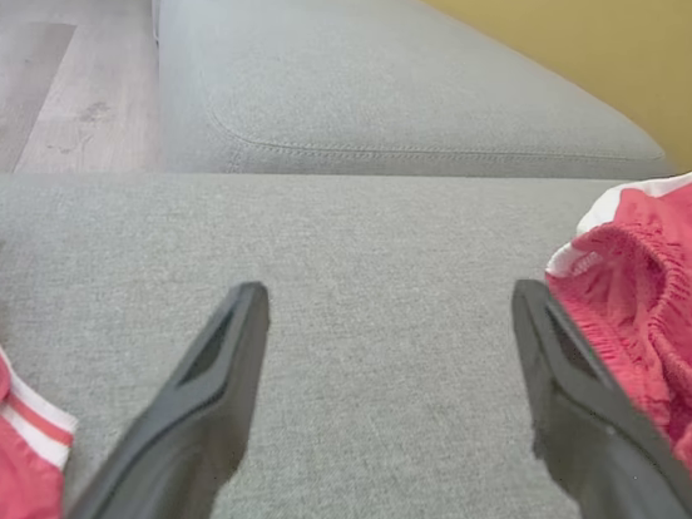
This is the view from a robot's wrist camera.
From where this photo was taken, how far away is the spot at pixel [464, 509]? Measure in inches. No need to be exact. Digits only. 7
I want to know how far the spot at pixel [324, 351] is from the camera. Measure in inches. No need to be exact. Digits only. 9
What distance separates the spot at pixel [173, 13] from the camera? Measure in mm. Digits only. 1090
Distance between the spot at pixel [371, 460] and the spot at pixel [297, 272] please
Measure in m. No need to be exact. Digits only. 0.11
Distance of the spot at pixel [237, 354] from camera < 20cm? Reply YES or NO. YES.
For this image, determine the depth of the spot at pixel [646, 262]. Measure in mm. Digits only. 249
